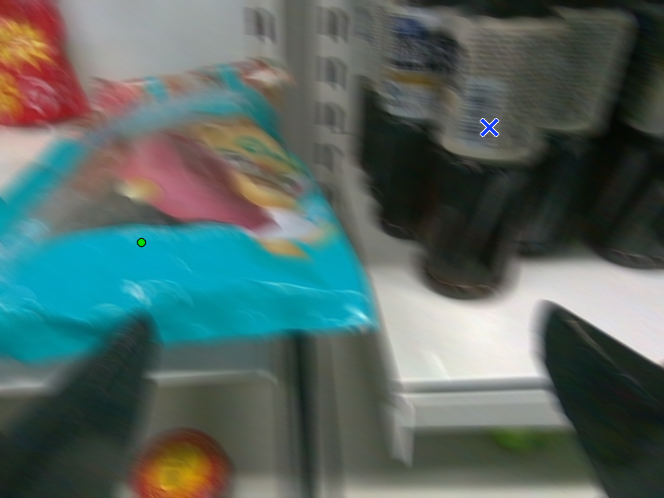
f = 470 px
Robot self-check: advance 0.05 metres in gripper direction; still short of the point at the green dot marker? yes
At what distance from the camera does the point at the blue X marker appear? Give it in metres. From the lens, the point at the blue X marker is about 0.26 metres away.
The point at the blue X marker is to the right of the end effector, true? yes
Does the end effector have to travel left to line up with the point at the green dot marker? yes
